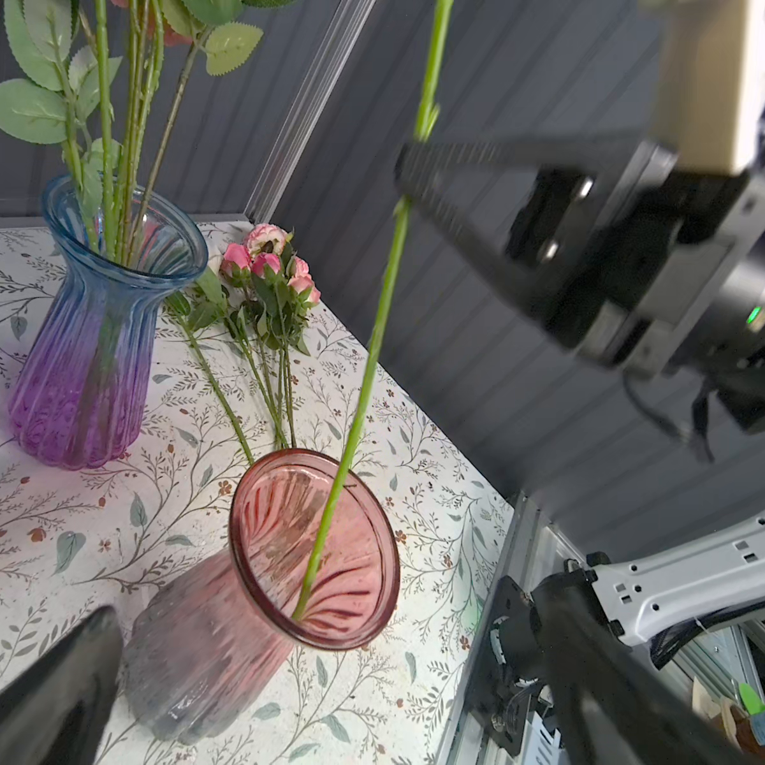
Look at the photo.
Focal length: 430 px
**Treated as a south-up map, would the pink vase at 214,633 lie to the north of the blue-to-purple vase at 83,386?**
yes

**To drag a cursor across this photo from the pink vase at 214,633 to the blue-to-purple vase at 83,386, which way would you move the mouse, right or left?**
left

**To crop this photo so the blue-to-purple vase at 83,386 stays in but the pink vase at 214,633 is cut off, which side should I trim from, right or left?**
right

